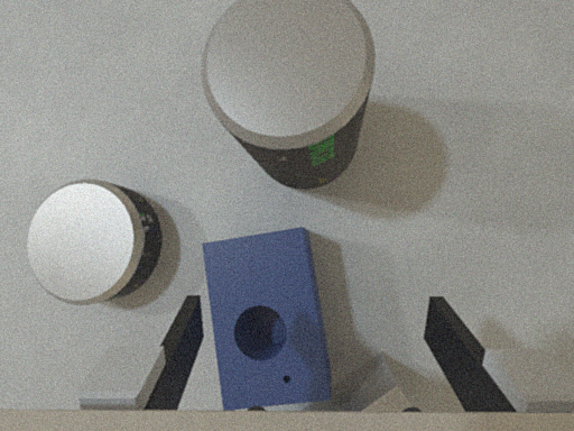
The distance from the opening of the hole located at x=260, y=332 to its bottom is 3 centimetres.
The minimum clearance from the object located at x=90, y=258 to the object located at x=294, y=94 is 9 centimetres.
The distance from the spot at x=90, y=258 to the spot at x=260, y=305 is 12 centimetres.
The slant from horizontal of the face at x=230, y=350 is 0°.
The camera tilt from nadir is 9°.
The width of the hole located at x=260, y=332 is 3 centimetres.
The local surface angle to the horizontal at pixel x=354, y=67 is 0°.
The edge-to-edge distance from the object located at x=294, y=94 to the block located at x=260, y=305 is 3 centimetres.
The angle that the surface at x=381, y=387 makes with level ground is 90°.
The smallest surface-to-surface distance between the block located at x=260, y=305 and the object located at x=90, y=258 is 5 centimetres.
